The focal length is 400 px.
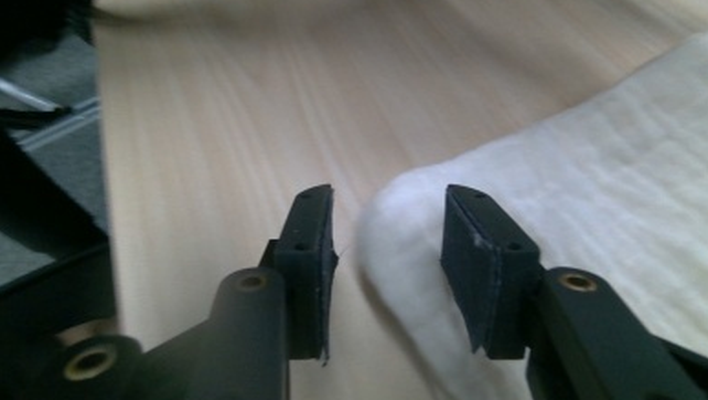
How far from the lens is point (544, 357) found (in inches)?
2.54

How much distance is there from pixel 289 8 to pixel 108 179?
0.366 feet

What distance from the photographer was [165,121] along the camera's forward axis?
16.7cm

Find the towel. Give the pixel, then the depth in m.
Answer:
(588, 201), 0.121 m

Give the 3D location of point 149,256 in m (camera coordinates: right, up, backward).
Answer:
(-0.071, -0.020, -0.138)

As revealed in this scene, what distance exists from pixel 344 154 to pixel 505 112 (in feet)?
0.20

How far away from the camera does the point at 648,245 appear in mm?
112

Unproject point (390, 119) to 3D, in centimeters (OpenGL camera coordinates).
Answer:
(1.4, 3.0, -14.8)

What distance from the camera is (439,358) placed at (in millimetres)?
109

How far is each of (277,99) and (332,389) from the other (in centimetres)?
11.0

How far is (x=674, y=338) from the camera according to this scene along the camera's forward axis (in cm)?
10.1

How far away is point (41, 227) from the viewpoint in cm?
33.9

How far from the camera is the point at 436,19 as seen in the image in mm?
168

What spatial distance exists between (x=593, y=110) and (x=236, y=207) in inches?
5.05

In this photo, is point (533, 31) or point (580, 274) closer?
point (580, 274)

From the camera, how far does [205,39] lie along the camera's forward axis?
0.19 meters

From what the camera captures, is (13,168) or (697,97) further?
(13,168)

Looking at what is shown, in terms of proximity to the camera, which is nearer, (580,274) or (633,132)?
(580,274)
